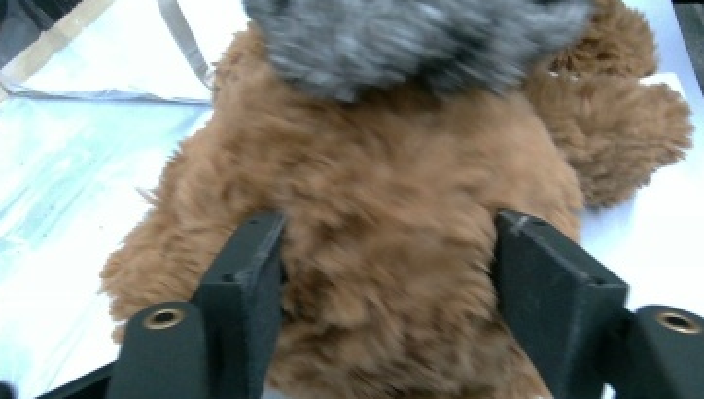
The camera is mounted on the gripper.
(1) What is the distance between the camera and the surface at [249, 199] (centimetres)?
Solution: ~10 centimeters.
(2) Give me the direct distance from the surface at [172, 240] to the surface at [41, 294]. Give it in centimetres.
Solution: ~18 centimeters.
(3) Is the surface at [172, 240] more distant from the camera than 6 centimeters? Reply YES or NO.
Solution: YES.
